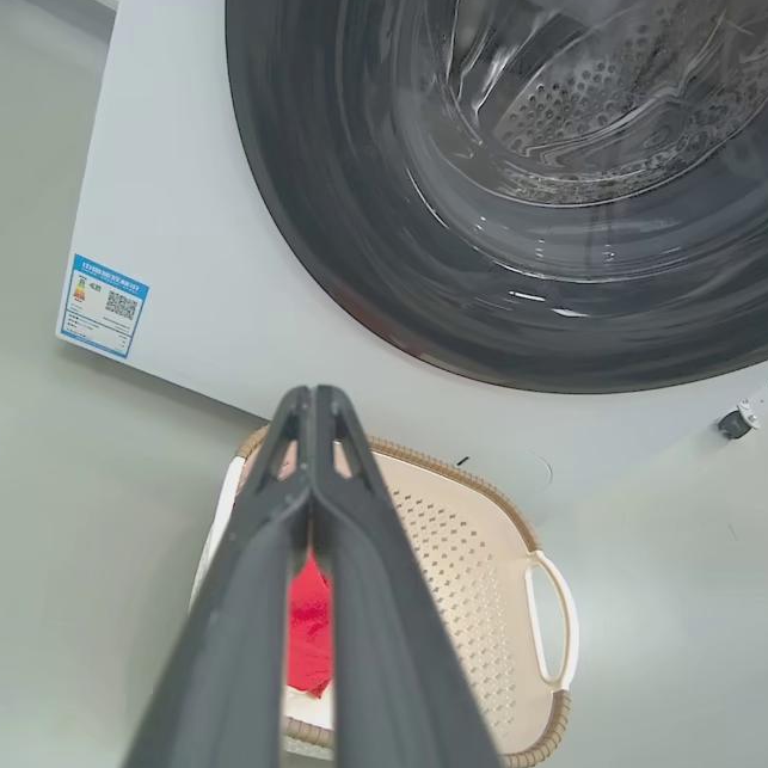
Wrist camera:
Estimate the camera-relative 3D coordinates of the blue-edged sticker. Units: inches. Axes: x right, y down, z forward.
-7.2, -3.3, 21.1
